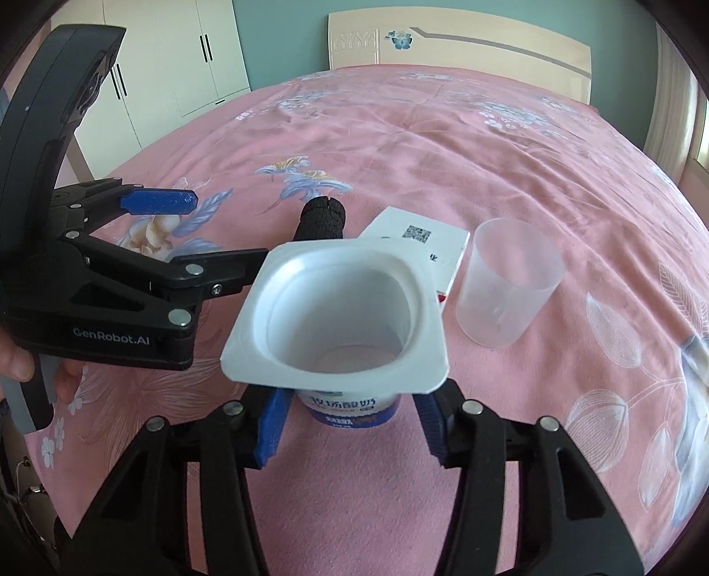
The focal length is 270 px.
<question>Can the camera see the empty white yogurt cup right now?</question>
<answer>yes</answer>
<question>Looking at this photo, what's the depth of the frosted plastic cup (metres)?</question>
<answer>About 0.100 m.</answer>
<question>Compute the depth of point x=371, y=377 in camera coordinates. Give it in metres.</question>
<answer>0.065 m or so.</answer>
<question>Which is farther away in this picture, point x=247, y=243 or point x=527, y=231?</question>
<answer>Farther: point x=247, y=243</answer>
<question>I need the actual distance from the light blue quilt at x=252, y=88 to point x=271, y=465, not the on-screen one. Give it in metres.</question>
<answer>The camera can't see the light blue quilt from here.</answer>
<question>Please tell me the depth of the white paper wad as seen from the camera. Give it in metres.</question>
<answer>This photo doesn't show any white paper wad.</answer>
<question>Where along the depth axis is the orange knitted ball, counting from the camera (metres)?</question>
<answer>I can't find the orange knitted ball in this picture.</answer>
